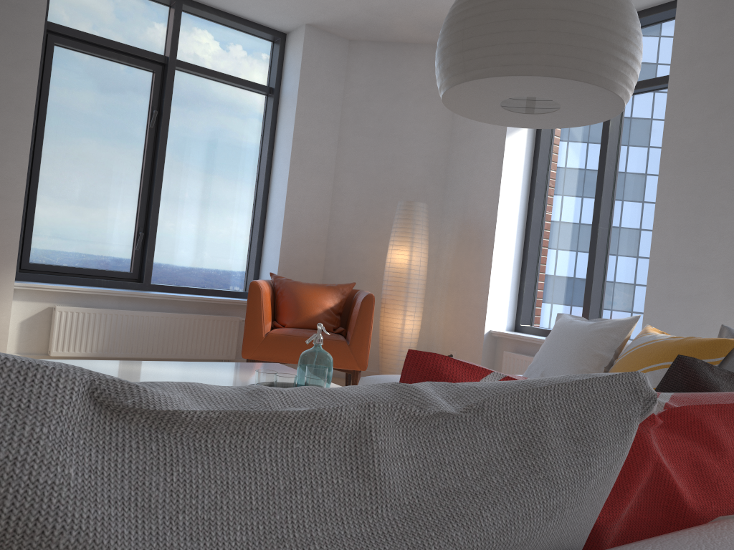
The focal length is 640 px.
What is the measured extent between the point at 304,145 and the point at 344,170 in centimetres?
42

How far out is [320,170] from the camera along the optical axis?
5587 millimetres

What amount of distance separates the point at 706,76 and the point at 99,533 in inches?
168

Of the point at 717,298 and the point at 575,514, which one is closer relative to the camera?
the point at 575,514

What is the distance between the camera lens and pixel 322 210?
5.62 metres

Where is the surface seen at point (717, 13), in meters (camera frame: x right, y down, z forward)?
(2.04, -1.53, 3.71)

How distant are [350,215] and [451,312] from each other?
4.08ft

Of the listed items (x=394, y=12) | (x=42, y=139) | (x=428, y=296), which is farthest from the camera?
(x=428, y=296)

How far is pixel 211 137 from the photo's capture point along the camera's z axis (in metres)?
5.48

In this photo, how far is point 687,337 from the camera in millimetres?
2588

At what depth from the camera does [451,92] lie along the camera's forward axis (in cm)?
187

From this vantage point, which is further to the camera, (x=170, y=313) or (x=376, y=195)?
(x=376, y=195)

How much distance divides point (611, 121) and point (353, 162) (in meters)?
2.16

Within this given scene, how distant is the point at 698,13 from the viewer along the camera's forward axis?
12.5 ft

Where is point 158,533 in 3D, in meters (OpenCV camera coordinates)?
(-0.09, 0.11, 0.27)

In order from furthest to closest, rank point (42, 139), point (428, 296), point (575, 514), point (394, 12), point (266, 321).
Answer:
1. point (428, 296)
2. point (394, 12)
3. point (42, 139)
4. point (266, 321)
5. point (575, 514)

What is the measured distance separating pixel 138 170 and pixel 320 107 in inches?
63.6

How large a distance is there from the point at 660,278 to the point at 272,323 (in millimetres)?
2666

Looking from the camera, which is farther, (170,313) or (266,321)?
(170,313)

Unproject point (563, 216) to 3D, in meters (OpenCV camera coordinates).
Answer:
(1.56, -0.46, 5.03)

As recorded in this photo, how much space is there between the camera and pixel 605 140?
15.2 feet

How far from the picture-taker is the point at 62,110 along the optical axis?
479 centimetres

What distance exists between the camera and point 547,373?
2.96 m
